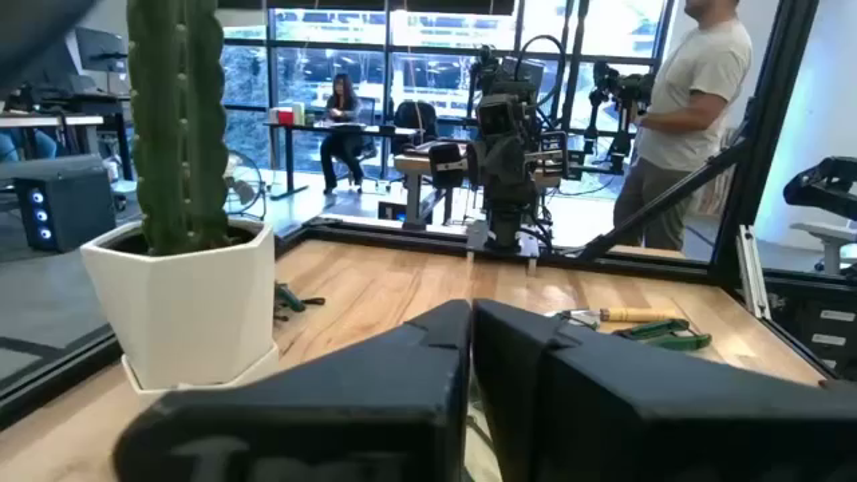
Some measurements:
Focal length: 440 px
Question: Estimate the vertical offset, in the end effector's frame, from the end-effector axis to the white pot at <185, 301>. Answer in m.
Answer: 0.098 meters down

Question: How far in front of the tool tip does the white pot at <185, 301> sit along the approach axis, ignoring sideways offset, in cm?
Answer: About 19.9 centimeters

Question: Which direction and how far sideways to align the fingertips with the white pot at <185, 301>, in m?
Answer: 0.200 meters left

